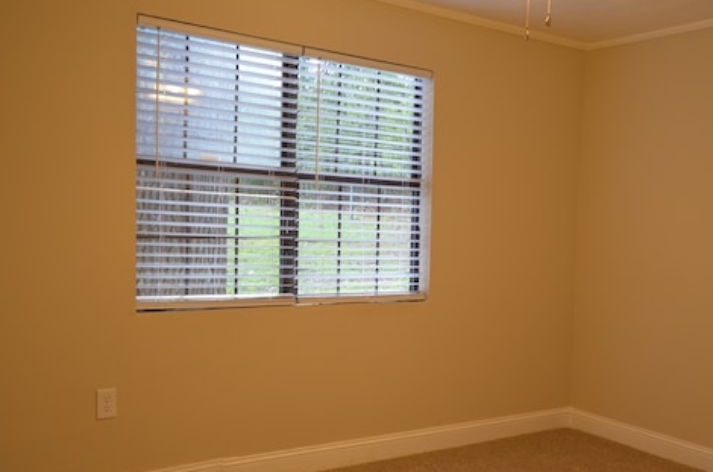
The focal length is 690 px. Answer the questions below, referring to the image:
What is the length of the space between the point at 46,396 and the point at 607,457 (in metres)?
2.79

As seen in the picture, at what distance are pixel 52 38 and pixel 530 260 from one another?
2.72 metres

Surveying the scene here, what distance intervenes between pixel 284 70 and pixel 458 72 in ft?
3.37

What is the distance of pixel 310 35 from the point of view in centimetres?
331

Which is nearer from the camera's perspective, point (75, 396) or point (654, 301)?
point (75, 396)

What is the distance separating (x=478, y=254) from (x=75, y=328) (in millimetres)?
2110

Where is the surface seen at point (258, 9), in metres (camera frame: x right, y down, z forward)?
(-0.44, -1.02, 3.17)

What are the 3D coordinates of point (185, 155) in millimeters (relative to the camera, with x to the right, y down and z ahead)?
(-735, -346, 3052)

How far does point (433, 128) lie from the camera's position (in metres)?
3.68

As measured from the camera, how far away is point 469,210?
12.5 feet

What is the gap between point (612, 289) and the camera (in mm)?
4054

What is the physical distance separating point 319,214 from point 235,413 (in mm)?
1011

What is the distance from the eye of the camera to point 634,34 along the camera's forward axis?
12.8ft

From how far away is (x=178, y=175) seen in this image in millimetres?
3040

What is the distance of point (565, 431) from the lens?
4.15 metres

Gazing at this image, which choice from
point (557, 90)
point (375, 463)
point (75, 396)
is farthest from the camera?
point (557, 90)

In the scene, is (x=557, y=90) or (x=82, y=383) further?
(x=557, y=90)

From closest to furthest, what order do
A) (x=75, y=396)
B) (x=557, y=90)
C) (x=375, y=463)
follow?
(x=75, y=396) → (x=375, y=463) → (x=557, y=90)

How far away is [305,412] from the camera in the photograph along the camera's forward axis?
11.0 ft

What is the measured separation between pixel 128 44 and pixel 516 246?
2.34 meters

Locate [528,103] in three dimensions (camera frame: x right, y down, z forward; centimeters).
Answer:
(101, -77, 403)

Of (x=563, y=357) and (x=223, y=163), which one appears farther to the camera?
(x=563, y=357)

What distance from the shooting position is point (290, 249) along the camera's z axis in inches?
131
